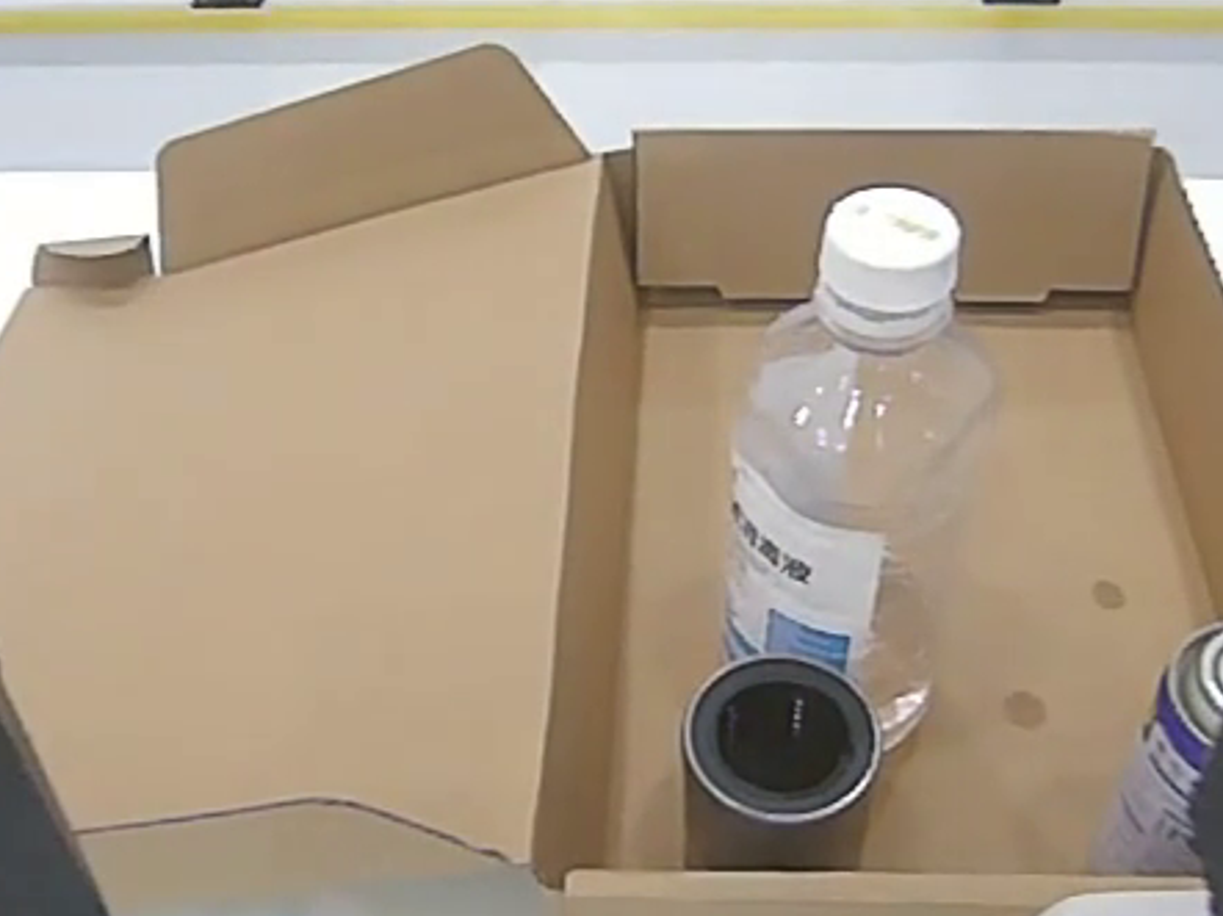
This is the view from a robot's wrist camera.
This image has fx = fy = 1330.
Looking at the white cap, how wide is it, in centimeters? Tell me briefly. Around 3.1 centimeters, I'd say.
The white cap or the black cylinder located at <778, 731>, farther from camera? Tell me briefly. My answer is the black cylinder.
How far is the white cap located at <889, 244> from the black cylinder located at <778, 731>, in centimeters? Tell me briefly. Approximately 13.4 centimeters.
